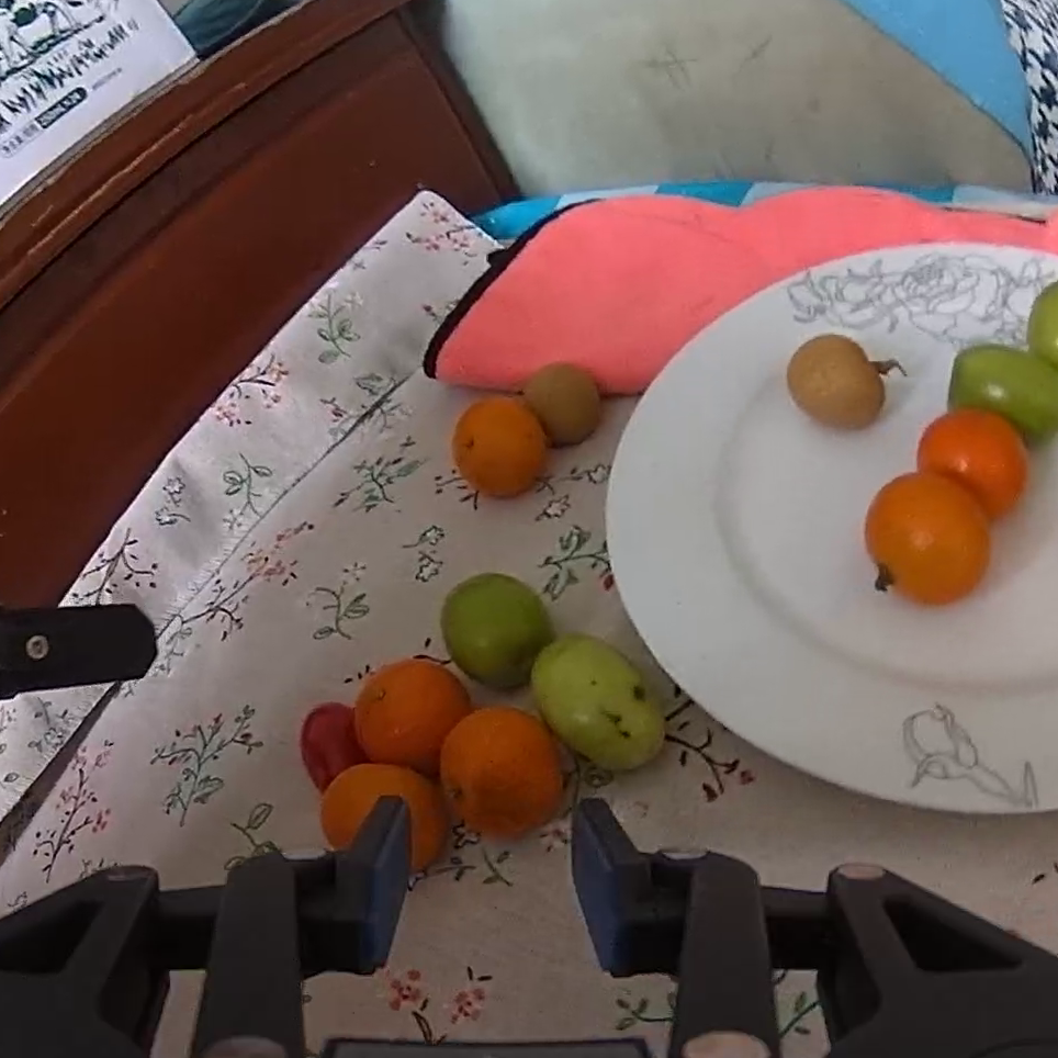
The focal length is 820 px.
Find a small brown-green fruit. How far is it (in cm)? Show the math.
Location: (562, 404)
Edges: (543, 368), (589, 435)
Size in pixels = sqrt((589 - 543)^2 + (435 - 368)^2) = 81 px
Physical size ≈ 2.9 cm
Depth = focal length * physical size / size in pixels = 820 * 2.9 / 81 = 29.4 cm
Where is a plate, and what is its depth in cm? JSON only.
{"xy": [727, 591], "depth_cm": 20.1}
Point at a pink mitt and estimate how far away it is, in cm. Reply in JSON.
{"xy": [650, 294], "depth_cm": 27.9}
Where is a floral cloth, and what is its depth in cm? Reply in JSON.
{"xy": [961, 869], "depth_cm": 14.1}
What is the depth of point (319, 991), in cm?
19.9
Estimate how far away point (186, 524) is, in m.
0.35
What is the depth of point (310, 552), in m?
0.32
